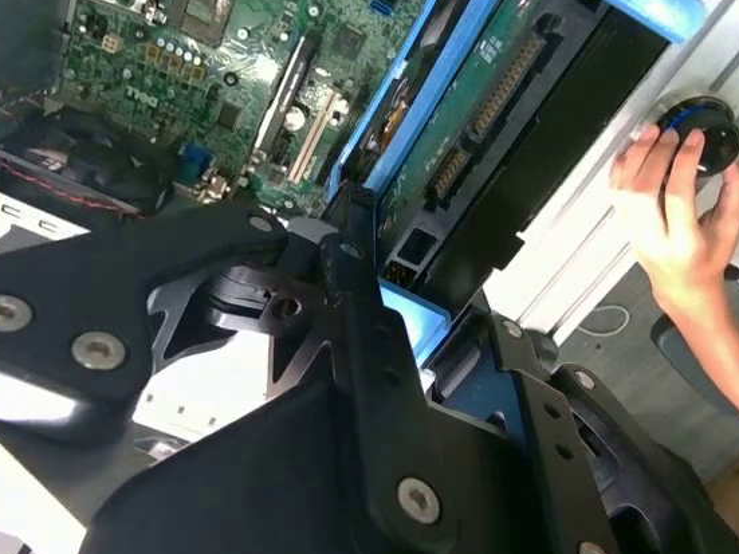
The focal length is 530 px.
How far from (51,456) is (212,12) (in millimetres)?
406

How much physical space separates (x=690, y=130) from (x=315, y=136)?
292 mm

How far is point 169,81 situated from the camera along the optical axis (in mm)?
422

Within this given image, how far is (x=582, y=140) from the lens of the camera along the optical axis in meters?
0.112

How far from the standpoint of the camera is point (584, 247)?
51.8 centimetres

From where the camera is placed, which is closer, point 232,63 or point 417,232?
point 417,232

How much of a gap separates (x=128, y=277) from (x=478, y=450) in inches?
2.38

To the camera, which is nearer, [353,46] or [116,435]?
[116,435]

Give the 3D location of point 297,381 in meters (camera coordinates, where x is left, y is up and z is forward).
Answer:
(0.013, -0.019, 0.099)

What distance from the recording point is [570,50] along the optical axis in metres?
0.104

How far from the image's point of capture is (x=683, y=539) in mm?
86

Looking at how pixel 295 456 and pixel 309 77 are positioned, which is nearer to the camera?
pixel 295 456

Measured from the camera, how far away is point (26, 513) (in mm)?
62

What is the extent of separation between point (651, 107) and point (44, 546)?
1.646 feet

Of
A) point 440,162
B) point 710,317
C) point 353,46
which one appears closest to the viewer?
point 440,162

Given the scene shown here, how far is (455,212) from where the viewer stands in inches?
4.83

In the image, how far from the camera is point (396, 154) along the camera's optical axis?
0.147 meters

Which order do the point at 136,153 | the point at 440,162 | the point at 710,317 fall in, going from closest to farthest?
the point at 440,162 < the point at 136,153 < the point at 710,317

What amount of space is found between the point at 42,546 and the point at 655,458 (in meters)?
0.101

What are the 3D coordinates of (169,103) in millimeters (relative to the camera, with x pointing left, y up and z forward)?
(164, 142, 433)

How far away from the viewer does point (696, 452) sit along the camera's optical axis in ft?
6.481

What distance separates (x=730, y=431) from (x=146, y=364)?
2.331 metres

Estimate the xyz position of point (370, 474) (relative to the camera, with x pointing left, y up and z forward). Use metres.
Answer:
(0.000, -0.024, 0.064)
